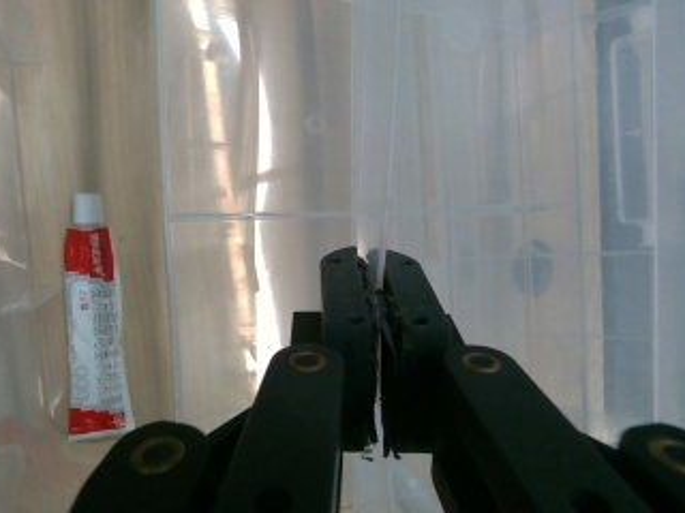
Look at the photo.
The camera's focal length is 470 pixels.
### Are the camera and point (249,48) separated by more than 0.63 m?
No.

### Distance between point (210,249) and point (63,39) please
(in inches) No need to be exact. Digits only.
5

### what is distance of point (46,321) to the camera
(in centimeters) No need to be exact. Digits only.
24

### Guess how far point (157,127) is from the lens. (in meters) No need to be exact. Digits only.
0.27

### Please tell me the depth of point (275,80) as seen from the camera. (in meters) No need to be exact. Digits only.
0.29

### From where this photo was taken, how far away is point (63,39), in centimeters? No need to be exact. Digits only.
25

